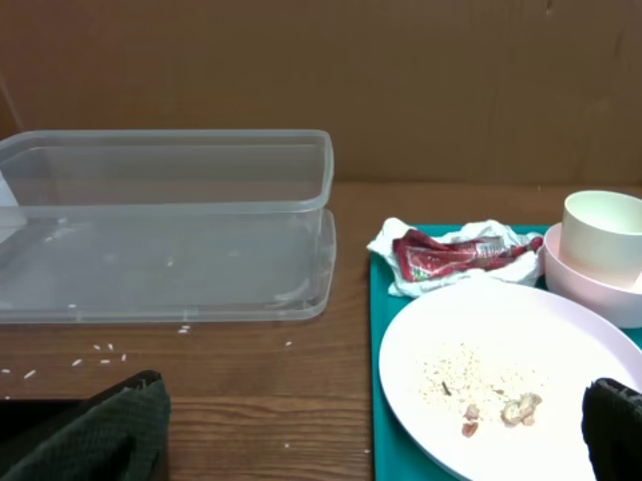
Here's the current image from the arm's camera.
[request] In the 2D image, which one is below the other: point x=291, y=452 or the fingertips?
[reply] In the 2D image, point x=291, y=452 is below the fingertips.
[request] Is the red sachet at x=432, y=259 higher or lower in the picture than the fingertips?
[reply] In the picture, the red sachet at x=432, y=259 appears higher than the fingertips.
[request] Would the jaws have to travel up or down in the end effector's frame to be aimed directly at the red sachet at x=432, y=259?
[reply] You'd move down.
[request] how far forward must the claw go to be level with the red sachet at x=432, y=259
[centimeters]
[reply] About 26.9 centimeters along the axis.
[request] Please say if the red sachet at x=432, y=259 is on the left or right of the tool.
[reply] My answer: right.
